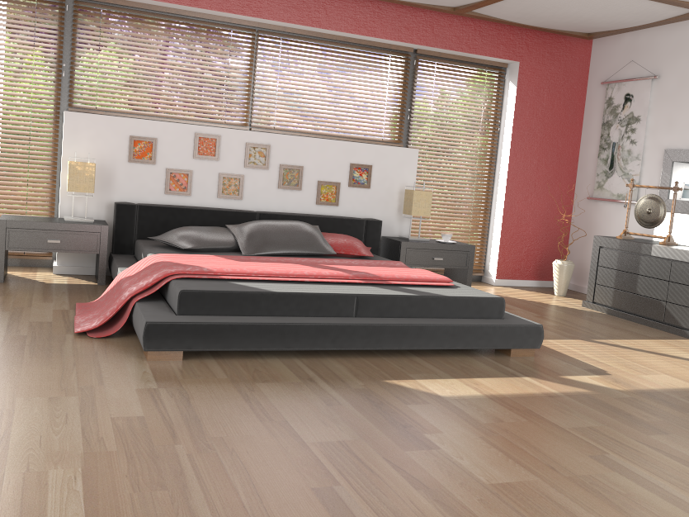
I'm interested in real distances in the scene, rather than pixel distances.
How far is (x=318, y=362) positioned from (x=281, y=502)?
60.5 inches

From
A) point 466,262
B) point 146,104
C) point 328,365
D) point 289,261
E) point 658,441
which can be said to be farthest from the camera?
point 466,262

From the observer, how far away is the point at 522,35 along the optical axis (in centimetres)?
672

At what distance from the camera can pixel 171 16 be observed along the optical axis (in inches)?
227

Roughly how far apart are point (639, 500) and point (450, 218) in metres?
4.76

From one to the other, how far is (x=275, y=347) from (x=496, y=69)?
436 cm

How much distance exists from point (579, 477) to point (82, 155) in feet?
14.1

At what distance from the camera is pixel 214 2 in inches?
224

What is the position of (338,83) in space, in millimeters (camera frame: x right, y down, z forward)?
(-50, -1520, 6315)

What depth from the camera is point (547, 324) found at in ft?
16.9

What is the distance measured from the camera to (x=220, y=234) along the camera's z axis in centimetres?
518

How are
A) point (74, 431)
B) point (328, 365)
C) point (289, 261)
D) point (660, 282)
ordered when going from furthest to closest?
1. point (660, 282)
2. point (289, 261)
3. point (328, 365)
4. point (74, 431)

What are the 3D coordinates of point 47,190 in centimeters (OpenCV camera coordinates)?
(-228, -52, 561)

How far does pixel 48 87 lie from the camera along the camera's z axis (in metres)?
5.51

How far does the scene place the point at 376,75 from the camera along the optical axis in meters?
6.44

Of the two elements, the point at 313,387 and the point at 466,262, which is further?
the point at 466,262

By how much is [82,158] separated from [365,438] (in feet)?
11.2

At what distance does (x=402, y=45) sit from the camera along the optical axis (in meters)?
6.43

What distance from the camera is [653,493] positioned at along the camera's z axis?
2363mm

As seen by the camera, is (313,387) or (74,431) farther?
(313,387)

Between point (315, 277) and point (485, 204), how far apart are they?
3345 mm

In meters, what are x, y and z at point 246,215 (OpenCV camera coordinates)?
(-0.77, -0.34, 5.72)

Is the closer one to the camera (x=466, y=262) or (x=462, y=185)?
(x=466, y=262)
